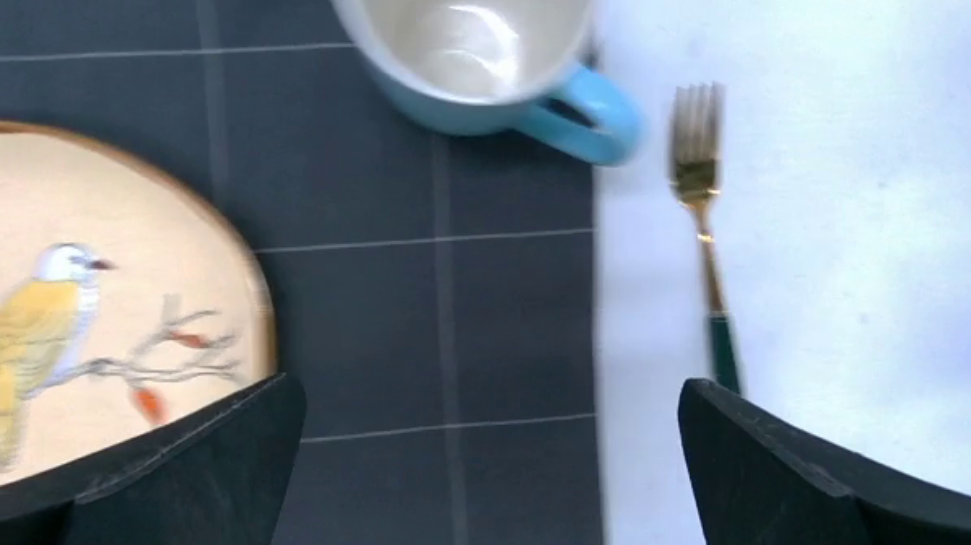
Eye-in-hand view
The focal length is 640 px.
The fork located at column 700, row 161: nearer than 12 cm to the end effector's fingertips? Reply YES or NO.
NO
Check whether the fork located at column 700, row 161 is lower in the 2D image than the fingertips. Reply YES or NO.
NO
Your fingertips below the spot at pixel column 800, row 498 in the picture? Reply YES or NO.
NO
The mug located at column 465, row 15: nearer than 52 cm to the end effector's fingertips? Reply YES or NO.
YES
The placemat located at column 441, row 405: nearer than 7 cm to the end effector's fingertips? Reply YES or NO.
NO
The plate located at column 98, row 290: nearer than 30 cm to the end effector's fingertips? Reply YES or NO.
YES
